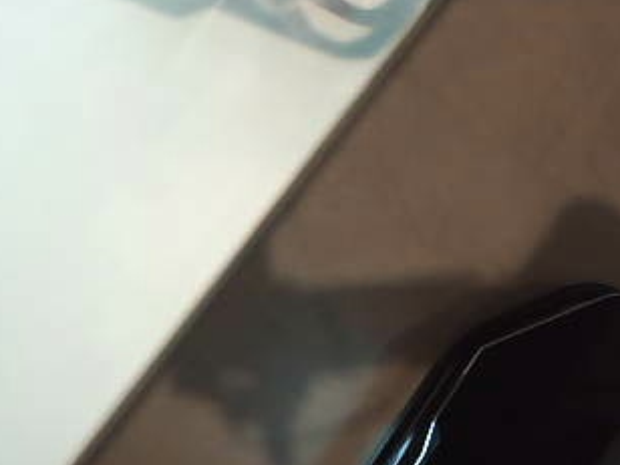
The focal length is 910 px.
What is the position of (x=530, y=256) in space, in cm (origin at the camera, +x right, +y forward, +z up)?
(22.9, 96.6, -2.5)

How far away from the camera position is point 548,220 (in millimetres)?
975

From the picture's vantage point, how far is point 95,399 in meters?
0.202

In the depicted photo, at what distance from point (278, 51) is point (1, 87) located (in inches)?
2.64

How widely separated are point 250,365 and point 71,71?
726 millimetres

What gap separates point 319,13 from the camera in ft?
0.741

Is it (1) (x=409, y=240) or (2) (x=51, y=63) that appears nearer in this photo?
(2) (x=51, y=63)

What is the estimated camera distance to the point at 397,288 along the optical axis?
3.108 feet

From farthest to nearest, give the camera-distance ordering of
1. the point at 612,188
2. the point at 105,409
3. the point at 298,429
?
the point at 612,188 > the point at 298,429 > the point at 105,409

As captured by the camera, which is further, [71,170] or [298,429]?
[298,429]

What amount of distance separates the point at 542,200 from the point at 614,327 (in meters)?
0.181

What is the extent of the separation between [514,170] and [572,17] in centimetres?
18.8

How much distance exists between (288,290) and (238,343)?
7.4 cm

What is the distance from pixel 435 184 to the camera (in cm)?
97.1

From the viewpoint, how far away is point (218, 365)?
918mm

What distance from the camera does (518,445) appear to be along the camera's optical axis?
2.662ft

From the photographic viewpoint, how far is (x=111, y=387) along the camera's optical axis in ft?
0.664

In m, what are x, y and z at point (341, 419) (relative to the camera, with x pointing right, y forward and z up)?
(0.031, 0.919, -0.187)

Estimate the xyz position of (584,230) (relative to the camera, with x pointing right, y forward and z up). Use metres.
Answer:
(0.287, 0.977, 0.002)

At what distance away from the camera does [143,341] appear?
0.673ft

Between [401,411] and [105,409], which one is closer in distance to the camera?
[105,409]

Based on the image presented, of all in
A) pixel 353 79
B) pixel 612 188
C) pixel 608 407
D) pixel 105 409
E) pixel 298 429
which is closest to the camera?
pixel 105 409

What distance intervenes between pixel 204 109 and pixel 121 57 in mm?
24
